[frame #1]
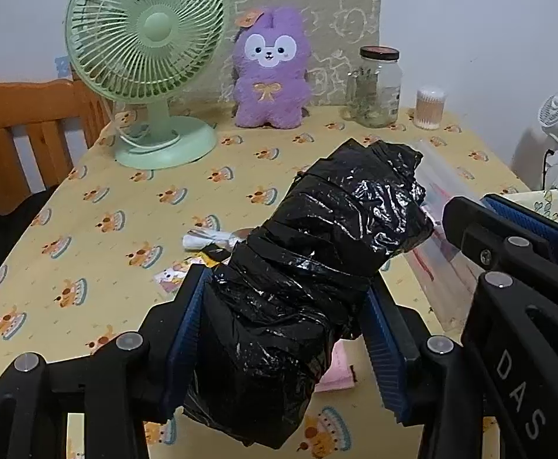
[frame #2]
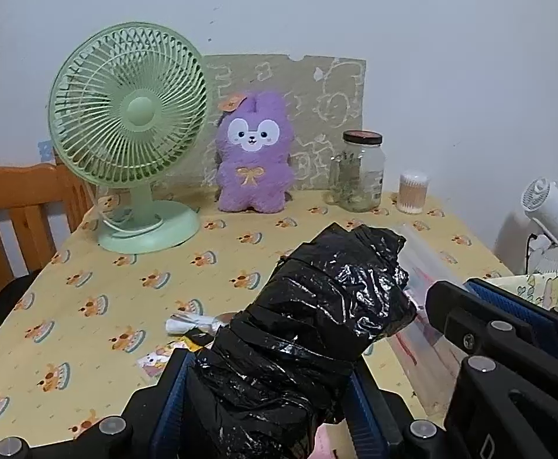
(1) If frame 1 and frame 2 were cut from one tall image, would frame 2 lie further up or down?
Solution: up
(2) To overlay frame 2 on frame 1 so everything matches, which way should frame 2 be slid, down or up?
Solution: up
